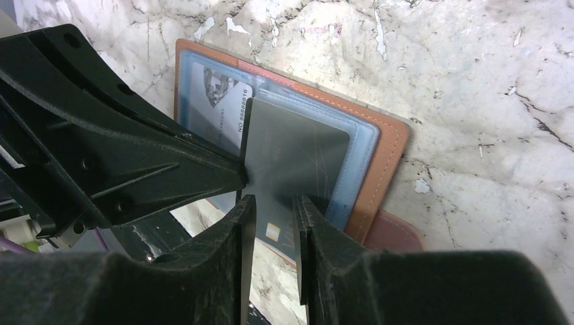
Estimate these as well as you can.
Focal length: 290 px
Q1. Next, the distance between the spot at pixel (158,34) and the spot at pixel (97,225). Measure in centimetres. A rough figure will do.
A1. Between the spot at pixel (158,34) and the spot at pixel (97,225), the distance is 14 centimetres.

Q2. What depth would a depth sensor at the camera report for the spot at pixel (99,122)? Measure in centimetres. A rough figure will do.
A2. Seen from the camera, the spot at pixel (99,122) lies at a depth of 13 centimetres.

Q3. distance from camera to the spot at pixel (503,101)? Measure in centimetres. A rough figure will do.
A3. The distance between the lens and the spot at pixel (503,101) is 10 centimetres.

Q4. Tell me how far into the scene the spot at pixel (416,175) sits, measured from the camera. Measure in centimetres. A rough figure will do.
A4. Measured from the camera, the spot at pixel (416,175) is 12 centimetres away.

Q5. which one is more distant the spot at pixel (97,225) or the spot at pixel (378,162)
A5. Of the spot at pixel (97,225) and the spot at pixel (378,162), the one farther from the camera is the spot at pixel (97,225).

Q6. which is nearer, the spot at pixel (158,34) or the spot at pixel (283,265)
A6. Between the spot at pixel (283,265) and the spot at pixel (158,34), the nearer to the camera turns out to be the spot at pixel (283,265).

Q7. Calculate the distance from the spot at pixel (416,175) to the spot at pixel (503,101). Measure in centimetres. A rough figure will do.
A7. In the real scene, the spot at pixel (416,175) and the spot at pixel (503,101) are separated by 4 centimetres, point to point.

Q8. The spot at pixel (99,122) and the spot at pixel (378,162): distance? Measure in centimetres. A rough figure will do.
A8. The distance of the spot at pixel (99,122) from the spot at pixel (378,162) is about 13 centimetres.

